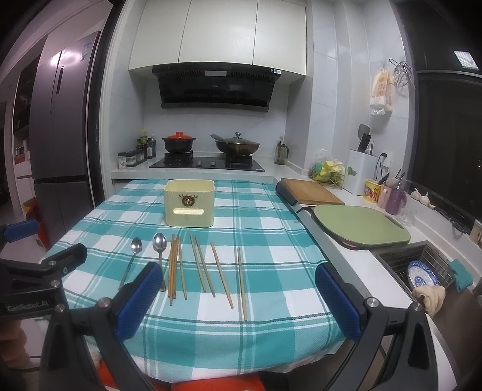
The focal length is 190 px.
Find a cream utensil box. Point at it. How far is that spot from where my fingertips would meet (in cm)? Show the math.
Where the fingertips would meet: pixel (239, 259), depth ≈ 12.9 cm
Cream utensil box: pixel (188, 198), depth ≈ 54.3 cm
Ahead = object depth - fingertip depth = 54.3 - 12.9 = 41.4 cm
Right of the fingertips ≈ -14.9 cm
Down from the fingertips ≈ -6.4 cm
Total distance = sqrt(ahead^2 + right^2 + down^2) = sqrt(41.4^2 + (-14.9)^2 + (-6.4)^2) = 44.5 cm
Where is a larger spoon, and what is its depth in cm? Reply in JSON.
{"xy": [159, 243], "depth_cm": 46.1}
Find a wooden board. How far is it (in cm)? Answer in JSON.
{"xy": [307, 192], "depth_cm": 77.0}
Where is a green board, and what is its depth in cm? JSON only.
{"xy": [362, 227], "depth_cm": 50.6}
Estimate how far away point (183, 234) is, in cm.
54.3
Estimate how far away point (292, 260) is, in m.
0.464
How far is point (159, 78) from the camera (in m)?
1.031
